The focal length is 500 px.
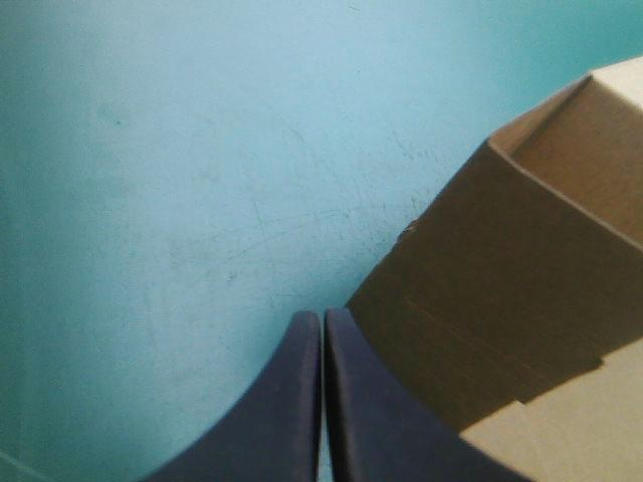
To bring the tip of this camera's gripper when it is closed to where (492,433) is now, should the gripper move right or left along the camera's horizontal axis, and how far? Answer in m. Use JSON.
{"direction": "right", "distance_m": 0.129}

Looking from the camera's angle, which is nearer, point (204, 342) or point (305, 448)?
point (305, 448)

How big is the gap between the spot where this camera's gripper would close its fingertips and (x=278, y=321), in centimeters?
23.9

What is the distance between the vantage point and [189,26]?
44.4cm

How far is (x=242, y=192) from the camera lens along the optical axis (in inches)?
15.30

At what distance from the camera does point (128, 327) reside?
31.6cm

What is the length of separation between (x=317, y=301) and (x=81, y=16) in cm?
29.9

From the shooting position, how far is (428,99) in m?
0.51

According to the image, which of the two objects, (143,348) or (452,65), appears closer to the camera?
(143,348)

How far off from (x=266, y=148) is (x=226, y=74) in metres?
0.08

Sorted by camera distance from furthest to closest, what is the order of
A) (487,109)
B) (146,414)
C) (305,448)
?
(487,109), (146,414), (305,448)

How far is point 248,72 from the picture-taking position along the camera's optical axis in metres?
0.44

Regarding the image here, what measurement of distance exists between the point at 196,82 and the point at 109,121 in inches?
3.21

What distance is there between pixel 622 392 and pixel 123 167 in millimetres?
452

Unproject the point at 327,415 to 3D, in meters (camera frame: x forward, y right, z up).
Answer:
(0.109, 0.002, -0.043)

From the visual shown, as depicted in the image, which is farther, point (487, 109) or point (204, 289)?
point (487, 109)

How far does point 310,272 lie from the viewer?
0.38 m

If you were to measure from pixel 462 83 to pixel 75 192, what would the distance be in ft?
1.32

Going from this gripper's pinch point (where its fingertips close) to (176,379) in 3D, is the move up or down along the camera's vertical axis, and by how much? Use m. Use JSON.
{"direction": "down", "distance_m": 0.070}

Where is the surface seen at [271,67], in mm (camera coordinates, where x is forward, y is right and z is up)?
(457, -42, 137)

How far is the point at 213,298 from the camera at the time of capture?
344 millimetres

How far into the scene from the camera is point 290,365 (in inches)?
3.54

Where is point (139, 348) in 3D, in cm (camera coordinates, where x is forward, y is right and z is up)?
(31.3, -11.1, -8.3)

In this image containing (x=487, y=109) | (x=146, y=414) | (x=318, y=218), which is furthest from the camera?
(x=487, y=109)

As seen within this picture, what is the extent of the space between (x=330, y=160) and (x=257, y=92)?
0.09 meters

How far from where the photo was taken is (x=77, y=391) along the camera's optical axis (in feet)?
0.95

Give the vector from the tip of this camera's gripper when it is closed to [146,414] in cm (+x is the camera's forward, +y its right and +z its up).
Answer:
(17.8, -10.3, -8.7)
